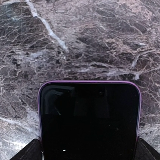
I need to point straight at the phone @ [88, 126]. How much left/right, how much up/down?

Correction is 1 millimeter right and 19 millimeters up.

Find the depth of the phone @ [88, 126].

It's 89 millimeters away.

